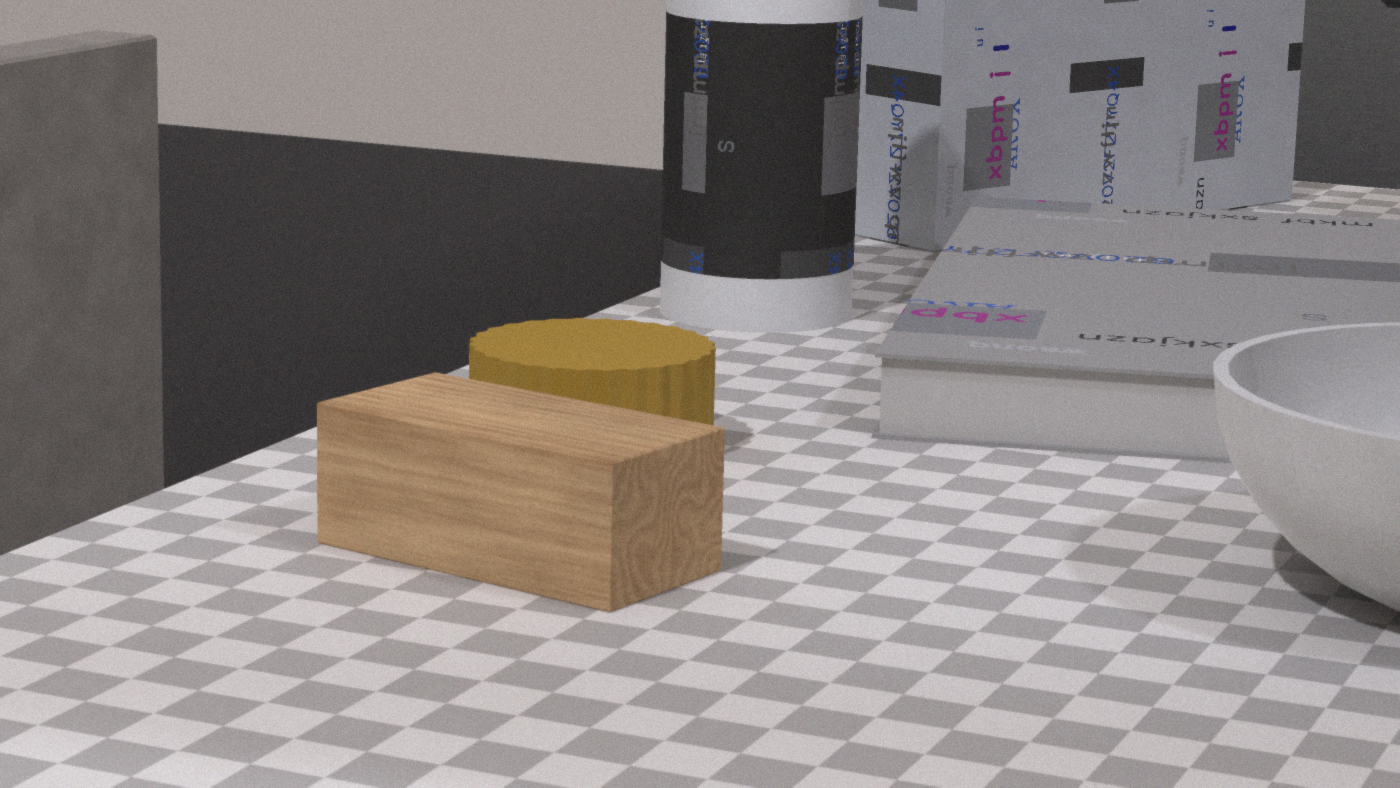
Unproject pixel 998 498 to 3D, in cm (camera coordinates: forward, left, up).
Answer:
(68.2, -6.6, -2.3)

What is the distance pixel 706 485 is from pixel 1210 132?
1.600 feet

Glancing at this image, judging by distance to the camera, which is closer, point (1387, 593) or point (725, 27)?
point (1387, 593)

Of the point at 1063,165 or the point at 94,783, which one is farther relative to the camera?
the point at 1063,165

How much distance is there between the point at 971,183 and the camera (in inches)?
38.58

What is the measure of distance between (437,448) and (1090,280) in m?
0.270

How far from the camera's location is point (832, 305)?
858mm

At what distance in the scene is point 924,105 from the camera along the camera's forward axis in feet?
3.180

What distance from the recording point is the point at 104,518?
648 mm

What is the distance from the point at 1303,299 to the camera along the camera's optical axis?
2.645 ft

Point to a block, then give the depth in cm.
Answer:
[521,489], 59.9 cm

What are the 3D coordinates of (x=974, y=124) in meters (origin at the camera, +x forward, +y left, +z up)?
(0.976, -0.087, 0.086)

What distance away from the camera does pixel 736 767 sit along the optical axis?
509 mm

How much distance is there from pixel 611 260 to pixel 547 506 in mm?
4385

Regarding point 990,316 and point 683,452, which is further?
point 990,316

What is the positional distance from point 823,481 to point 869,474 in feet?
0.043

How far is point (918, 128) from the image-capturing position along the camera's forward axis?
972mm

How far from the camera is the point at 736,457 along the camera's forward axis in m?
0.712
